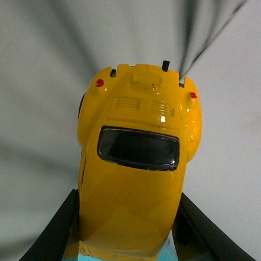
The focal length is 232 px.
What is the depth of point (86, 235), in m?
0.08
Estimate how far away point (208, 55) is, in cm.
41.4
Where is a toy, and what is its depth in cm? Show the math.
Position in the image: (135, 174)
Opposite edges: (81, 157), (184, 170)
Span in pixels = sqrt((184 - 81)**2 + (170 - 157)**2) = 104 px
True span ~ 3.4 cm
Depth = focal length * true span / span in pixels = 232 * 3.4 / 104 = 7.6 cm
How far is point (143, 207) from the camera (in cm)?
7.5
